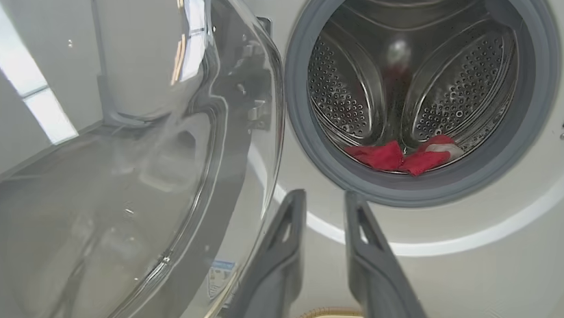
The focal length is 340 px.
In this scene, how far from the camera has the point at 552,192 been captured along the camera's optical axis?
38.5cm

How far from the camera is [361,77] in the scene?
695 millimetres

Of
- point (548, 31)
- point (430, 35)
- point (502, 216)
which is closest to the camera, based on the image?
point (548, 31)

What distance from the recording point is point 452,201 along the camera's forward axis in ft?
1.433

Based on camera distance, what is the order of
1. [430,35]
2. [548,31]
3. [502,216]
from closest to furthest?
[548,31] < [502,216] < [430,35]

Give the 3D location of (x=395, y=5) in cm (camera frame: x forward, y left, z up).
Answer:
(57.1, -20.5, 27.8)

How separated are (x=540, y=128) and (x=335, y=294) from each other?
381 mm

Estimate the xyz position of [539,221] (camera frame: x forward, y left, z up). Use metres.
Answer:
(0.395, -0.335, -0.083)

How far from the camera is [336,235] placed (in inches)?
19.27

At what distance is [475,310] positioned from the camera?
1.600 feet

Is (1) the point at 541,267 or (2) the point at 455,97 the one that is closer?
(1) the point at 541,267

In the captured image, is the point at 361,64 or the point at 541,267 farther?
the point at 361,64

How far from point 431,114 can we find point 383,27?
20.8 cm

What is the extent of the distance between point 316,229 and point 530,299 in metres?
0.338

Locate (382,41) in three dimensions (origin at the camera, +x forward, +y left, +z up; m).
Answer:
(0.635, -0.199, 0.233)

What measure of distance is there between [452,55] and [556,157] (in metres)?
0.300

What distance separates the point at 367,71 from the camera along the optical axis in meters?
0.690

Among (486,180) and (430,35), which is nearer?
(486,180)

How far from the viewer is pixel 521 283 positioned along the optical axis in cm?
44.6

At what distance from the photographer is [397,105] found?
2.267 feet

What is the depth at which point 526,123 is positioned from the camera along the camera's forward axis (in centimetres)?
36.3

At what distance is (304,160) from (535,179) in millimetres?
304

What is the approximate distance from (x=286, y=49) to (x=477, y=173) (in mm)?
292
